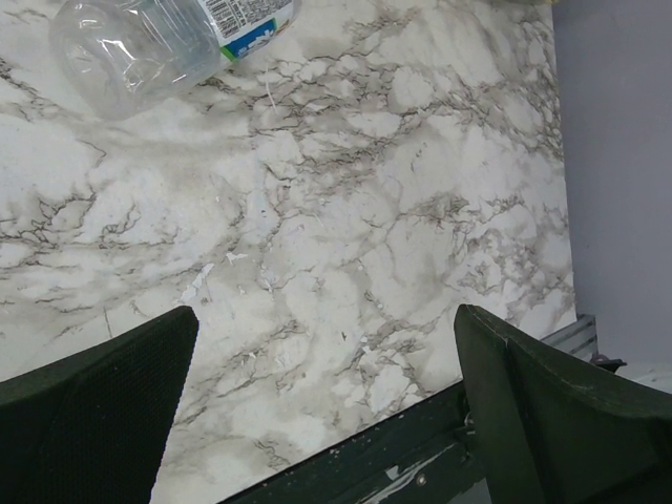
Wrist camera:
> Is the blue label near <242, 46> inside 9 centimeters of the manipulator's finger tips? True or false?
false
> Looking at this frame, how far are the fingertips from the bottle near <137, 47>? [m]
About 0.219 meters from the bottle near <137, 47>.
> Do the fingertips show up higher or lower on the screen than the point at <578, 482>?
In the photo, the fingertips appear higher than the point at <578, 482>.
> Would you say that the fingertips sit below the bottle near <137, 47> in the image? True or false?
True.
